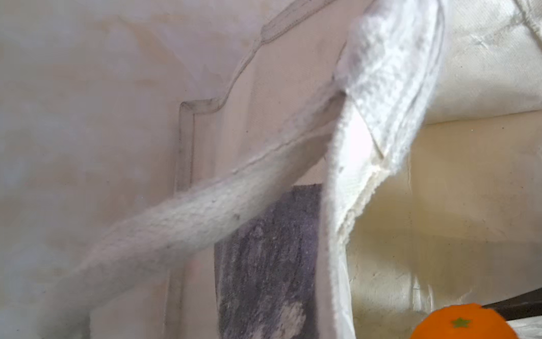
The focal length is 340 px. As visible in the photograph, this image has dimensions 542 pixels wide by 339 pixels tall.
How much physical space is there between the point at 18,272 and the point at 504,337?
311 mm

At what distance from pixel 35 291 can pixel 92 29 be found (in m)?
0.212

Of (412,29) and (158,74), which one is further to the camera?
(158,74)

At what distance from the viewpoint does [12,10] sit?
0.342m

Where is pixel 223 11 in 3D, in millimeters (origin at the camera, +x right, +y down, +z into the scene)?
(-47, -166, 426)

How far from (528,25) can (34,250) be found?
335 millimetres

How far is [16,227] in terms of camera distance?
286mm

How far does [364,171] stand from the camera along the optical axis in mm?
76

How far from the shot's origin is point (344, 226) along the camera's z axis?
74mm

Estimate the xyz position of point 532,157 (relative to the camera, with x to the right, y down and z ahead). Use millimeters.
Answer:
(171, -8, 194)

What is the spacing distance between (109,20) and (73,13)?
27mm

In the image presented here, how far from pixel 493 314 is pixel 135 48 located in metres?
0.364

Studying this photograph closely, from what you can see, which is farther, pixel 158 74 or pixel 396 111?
pixel 158 74

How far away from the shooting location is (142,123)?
0.345 metres

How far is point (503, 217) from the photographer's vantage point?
21.6 cm

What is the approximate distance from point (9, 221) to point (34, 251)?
0.025m

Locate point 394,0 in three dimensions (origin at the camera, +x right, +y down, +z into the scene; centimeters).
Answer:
(2.6, -3.3, 7.0)

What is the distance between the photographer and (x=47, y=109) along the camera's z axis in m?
0.322

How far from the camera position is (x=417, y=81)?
0.240 ft

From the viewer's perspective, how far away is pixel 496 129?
210 mm
